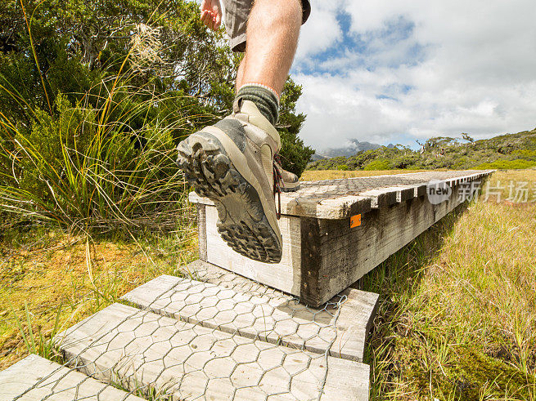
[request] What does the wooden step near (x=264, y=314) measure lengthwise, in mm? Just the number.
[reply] 542
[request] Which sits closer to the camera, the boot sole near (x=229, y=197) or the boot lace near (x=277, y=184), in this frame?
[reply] boot sole
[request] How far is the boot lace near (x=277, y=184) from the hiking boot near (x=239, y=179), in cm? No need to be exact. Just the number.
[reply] 19
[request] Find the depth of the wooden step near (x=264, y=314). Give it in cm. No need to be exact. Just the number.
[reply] 74
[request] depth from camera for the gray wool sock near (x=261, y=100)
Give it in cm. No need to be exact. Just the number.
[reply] 65
